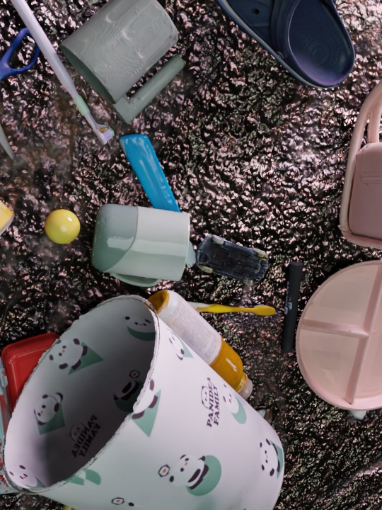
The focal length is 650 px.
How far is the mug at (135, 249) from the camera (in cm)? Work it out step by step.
Opposite edges: (92, 245), (190, 245)
Real span parallel to the image plane ~ 11.7 cm
Apparent span = 190 - 92 = 98 px
Depth = focal length * real span / apparent span = 650 * 11.7 / 98 = 77.6 cm
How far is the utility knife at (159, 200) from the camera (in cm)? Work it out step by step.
Opposite edges: (129, 134), (193, 265)
Real span parallel to the image plane ~ 18.1 cm
Apparent span = sqrt((193 - 129)**2 + (265 - 134)**2) = 146 px
Depth = focal length * real span / apparent span = 650 * 18.1 / 146 = 80.6 cm
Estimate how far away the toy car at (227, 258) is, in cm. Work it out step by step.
Opposite edges: (197, 249), (265, 272)
Real span parallel to the image plane ~ 9.4 cm
Apparent span = sqrt((265 - 197)**2 + (272 - 249)**2) = 72 px
Depth = focal length * real span / apparent span = 650 * 9.4 / 72 = 84.9 cm
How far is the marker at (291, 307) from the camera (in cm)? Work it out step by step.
Opposite edges: (296, 261), (285, 352)
Real span parallel to the image plane ~ 13.1 cm
Apparent span = sqrt((296 - 285)**2 + (352 - 261)**2) = 92 px
Depth = focal length * real span / apparent span = 650 * 13.1 / 92 = 92.6 cm
